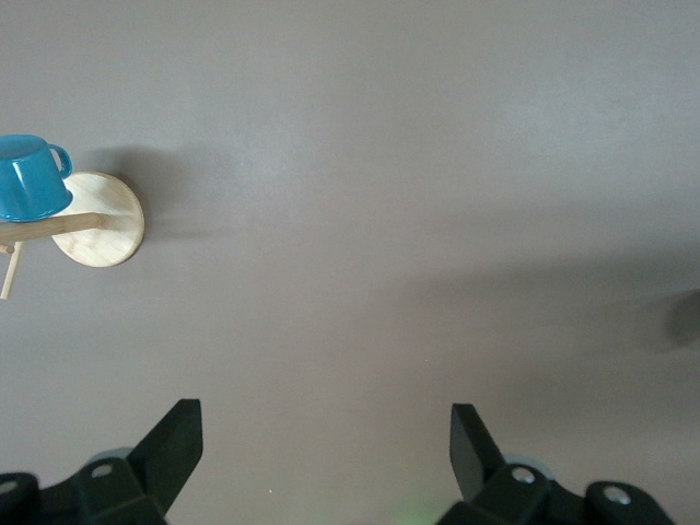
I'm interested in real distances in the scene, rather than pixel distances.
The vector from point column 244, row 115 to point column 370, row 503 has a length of 61.2 cm.
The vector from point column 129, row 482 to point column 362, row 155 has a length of 50.2 cm.
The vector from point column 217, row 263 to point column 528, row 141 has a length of 45.4 cm.
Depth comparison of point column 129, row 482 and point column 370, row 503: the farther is point column 370, row 503.
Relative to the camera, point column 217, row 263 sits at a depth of 59.7 cm.
